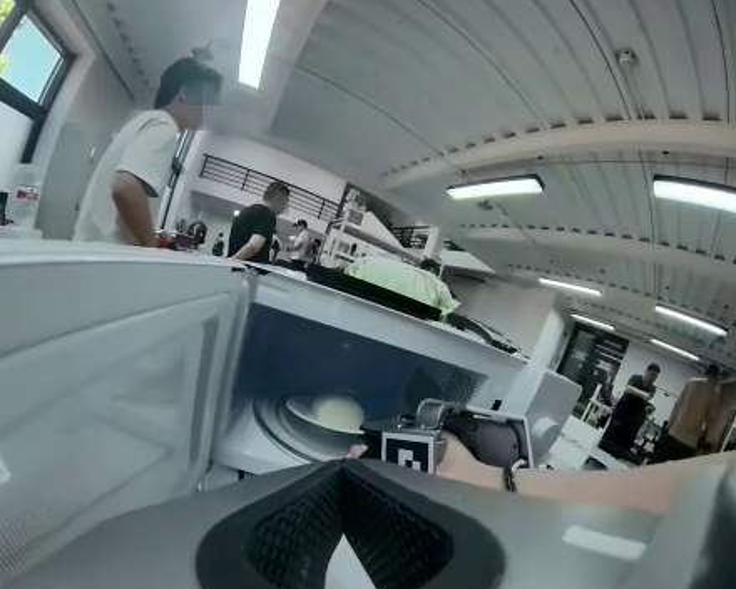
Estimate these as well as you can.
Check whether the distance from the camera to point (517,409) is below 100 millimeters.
No
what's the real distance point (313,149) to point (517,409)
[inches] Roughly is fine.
157
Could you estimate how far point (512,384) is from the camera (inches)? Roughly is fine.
11
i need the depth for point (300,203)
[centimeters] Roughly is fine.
437
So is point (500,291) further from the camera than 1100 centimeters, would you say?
No
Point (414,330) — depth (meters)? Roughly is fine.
0.25
